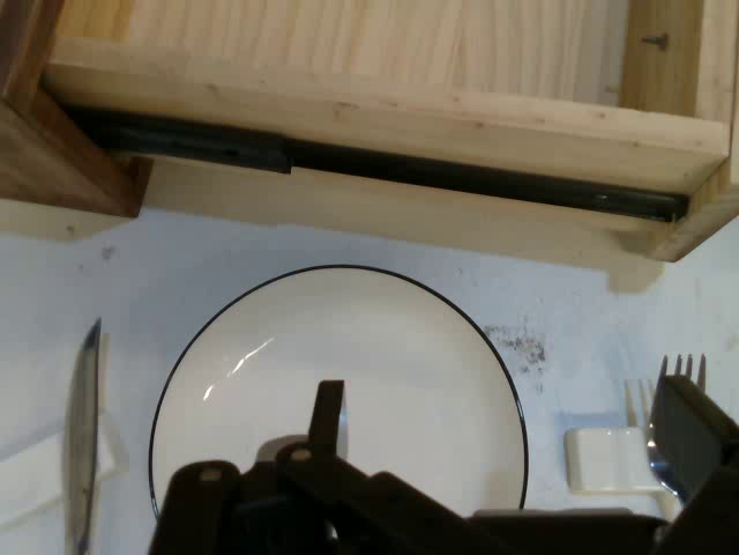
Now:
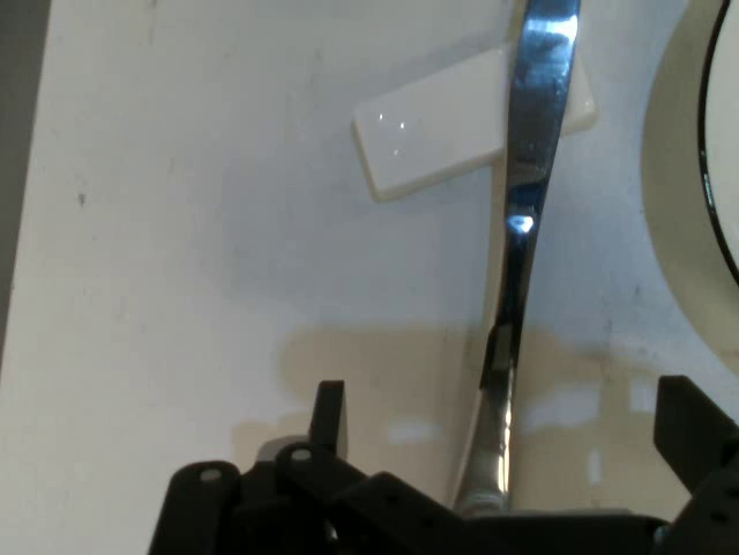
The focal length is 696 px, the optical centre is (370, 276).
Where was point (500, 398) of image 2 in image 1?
out of view
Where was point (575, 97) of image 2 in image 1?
[102, 460]
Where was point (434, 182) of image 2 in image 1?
[26, 519]
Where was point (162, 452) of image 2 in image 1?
out of view
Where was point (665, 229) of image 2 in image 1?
hidden
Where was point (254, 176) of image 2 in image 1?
out of view
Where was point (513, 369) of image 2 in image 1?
out of view
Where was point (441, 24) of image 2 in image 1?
[33, 415]
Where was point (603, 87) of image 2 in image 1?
[129, 446]
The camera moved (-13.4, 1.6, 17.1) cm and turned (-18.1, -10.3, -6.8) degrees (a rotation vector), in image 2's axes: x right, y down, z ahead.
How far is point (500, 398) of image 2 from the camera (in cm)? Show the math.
In image 1: out of view, so can't triangulate
Depth ≈ 22.9 cm
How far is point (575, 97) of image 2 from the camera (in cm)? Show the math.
In image 1: (102, 460)
Lens distortion: small
Corrected for the turn = (102, 460) rotated by (18.1, 10.3, 6.8) degrees = (238, 209)
Parallax in x = 238 - 575 = -337 px
Pixels from centre = 238 - 370 = -132 px
Depth = (focal length × move right - pixels from centre × move ahead) / parallax = (696 × (-13.4) - (-132) × 17.1) / (-337) = (-9326.4 - (-2257.2)) / (-337) = -7069.2 / (-337) = 21.0 cm
